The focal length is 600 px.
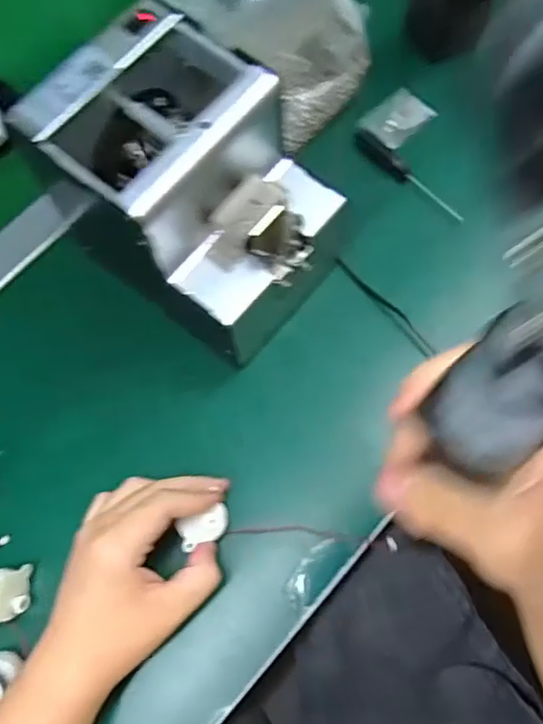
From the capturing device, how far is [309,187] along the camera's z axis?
0.402 metres

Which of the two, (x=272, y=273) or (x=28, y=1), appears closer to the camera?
(x=272, y=273)

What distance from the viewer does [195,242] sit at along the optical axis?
40.1 centimetres

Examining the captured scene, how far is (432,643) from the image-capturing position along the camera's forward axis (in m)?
0.518

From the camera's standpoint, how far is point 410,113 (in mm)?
526

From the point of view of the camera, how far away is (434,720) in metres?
0.487

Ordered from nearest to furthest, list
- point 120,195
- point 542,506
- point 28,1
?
point 542,506 < point 120,195 < point 28,1

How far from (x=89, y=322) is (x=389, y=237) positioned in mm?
257

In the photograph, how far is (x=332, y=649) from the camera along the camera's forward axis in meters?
0.545

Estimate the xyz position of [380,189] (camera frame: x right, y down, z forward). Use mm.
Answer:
(92, -144, 516)

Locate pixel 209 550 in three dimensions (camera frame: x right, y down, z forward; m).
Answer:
(-0.039, 0.120, 0.381)

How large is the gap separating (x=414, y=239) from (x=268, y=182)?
0.154m

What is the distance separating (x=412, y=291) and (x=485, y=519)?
0.294m

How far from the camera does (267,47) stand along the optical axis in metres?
0.463

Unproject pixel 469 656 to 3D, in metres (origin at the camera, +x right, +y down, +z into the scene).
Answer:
(0.174, 0.259, 0.513)

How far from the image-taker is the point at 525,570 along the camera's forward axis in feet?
0.792

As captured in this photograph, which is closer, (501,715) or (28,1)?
(501,715)

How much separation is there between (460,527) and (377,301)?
25.6 centimetres

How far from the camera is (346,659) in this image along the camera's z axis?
52.8 centimetres

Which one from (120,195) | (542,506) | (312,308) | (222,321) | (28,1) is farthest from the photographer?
(28,1)

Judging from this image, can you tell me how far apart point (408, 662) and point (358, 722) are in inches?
2.61

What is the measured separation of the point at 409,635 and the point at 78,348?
0.380m

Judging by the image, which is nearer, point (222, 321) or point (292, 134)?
point (222, 321)
